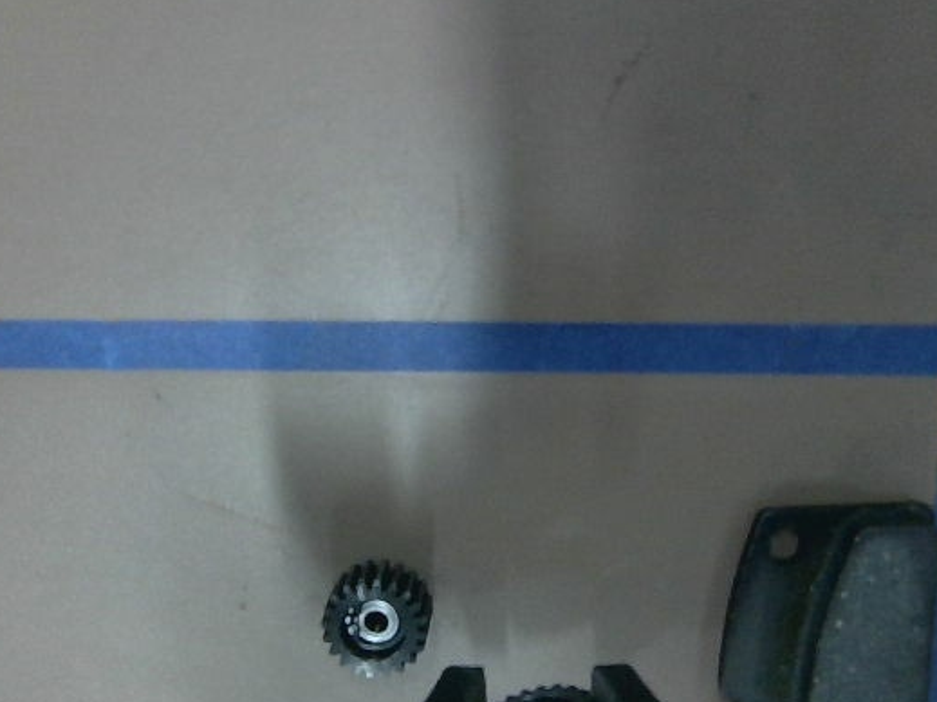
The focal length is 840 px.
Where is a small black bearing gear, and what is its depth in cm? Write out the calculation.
Position in the image: (380, 610)
Opposite edges: (354, 665), (403, 566)
Size in pixels = √((403 − 354)² + (665 − 566)²) = 110 px
True size ≈ 2.2 cm
Depth = focal length × true size ÷ size in pixels = 840 × 2.2 ÷ 110 = 16.8 cm
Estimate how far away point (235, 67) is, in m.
0.154
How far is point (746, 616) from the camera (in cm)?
17.3
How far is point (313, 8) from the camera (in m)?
0.152
